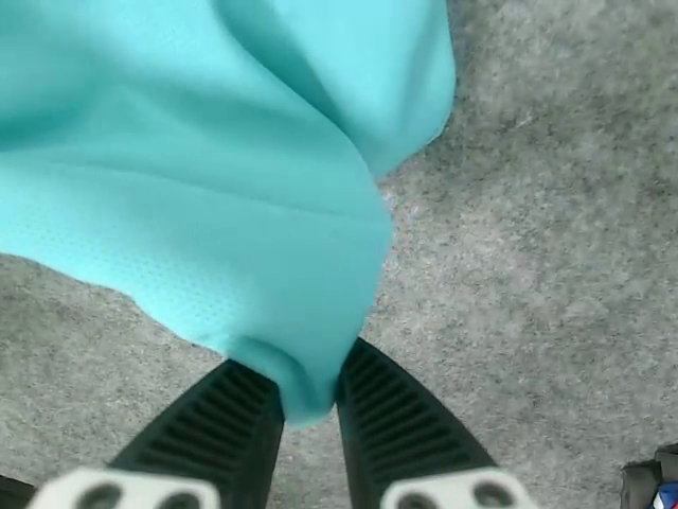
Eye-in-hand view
> What's the camera's distance to the point at (x=361, y=226)? Answer in a sentence.
I'd estimate 0.12 metres.
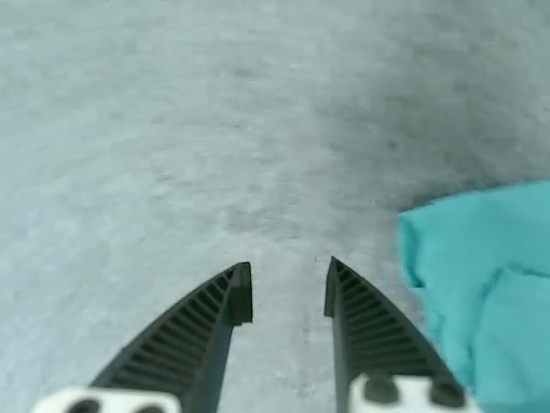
> What's the camera's distance to the point at (x=160, y=123)? Answer in a sentence.
I'd estimate 0.27 metres.
